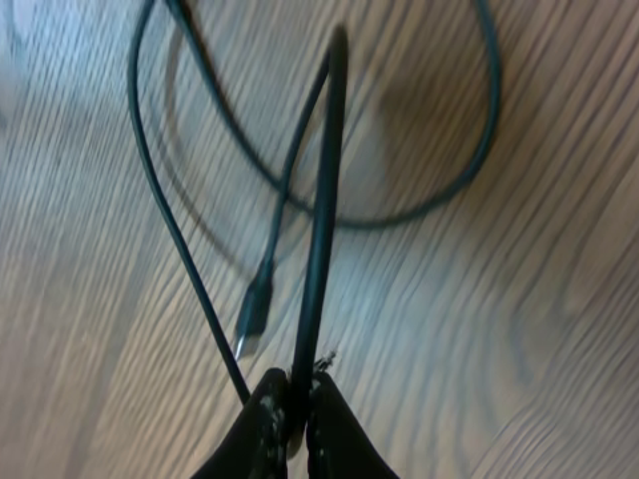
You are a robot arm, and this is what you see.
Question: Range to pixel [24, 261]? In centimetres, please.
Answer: Maybe 22 centimetres.

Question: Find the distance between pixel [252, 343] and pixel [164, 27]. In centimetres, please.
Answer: Just about 15 centimetres.

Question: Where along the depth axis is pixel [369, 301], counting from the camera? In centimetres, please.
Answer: Roughly 21 centimetres.

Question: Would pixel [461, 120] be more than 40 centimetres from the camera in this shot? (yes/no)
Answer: no

